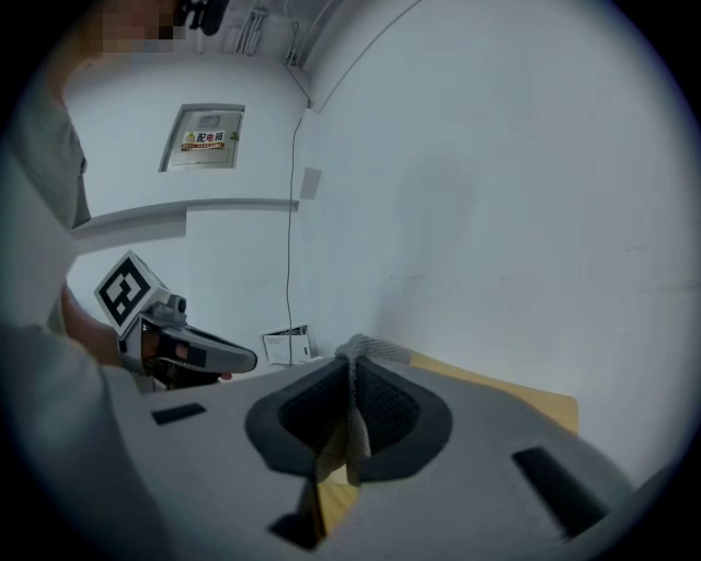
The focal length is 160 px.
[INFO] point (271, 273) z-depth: 92.4 cm
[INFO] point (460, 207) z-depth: 32.8 cm
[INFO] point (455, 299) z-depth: 36.9 cm
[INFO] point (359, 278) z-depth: 68.5 cm
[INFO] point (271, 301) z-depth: 92.3 cm
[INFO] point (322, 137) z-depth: 81.5 cm
